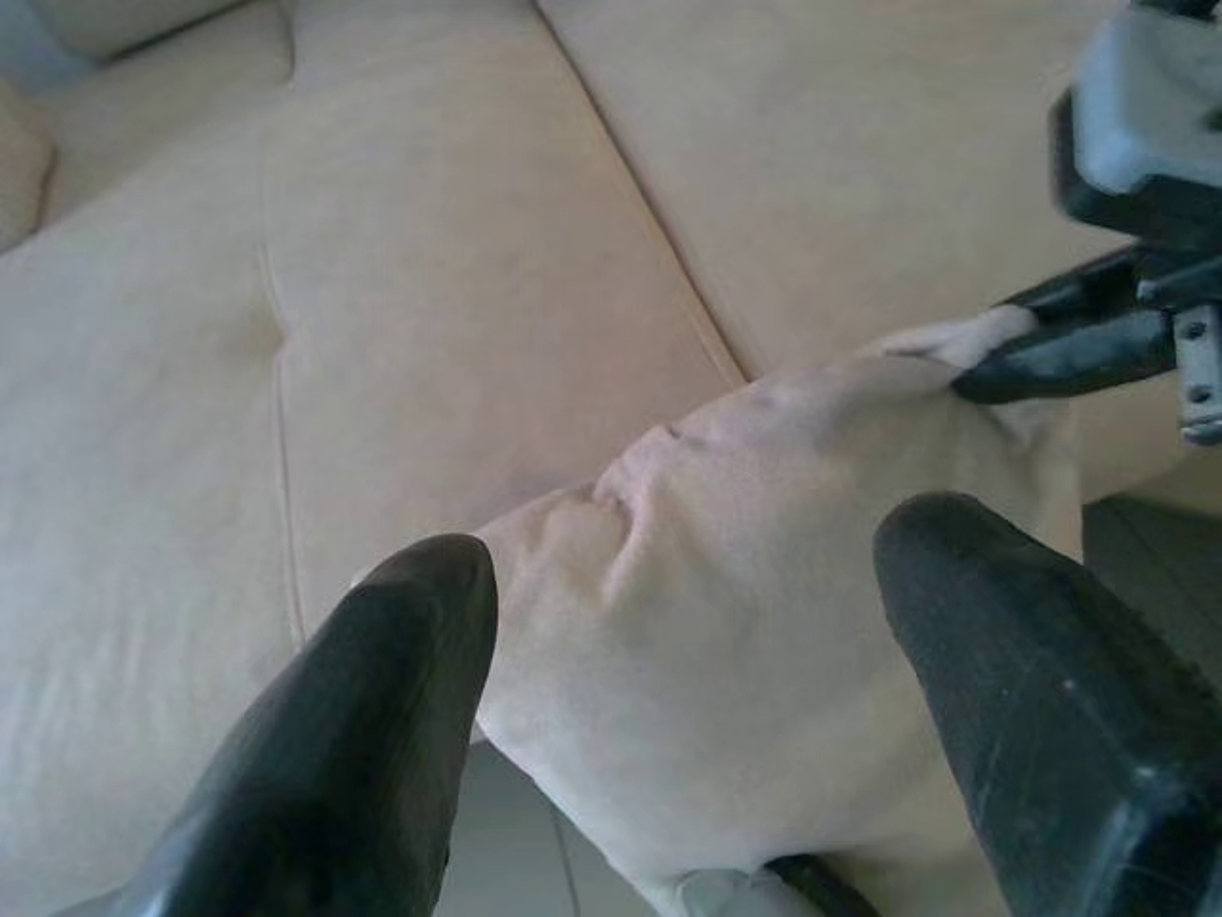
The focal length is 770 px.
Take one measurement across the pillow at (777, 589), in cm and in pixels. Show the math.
Real size ≈ 18.8 cm
Edge pixels: (727, 394), (845, 852)
Size in the image = √((845 - 727)² + (852 - 394)²) = 473 px
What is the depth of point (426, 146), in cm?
64.8
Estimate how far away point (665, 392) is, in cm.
43.9
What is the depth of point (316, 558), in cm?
43.6
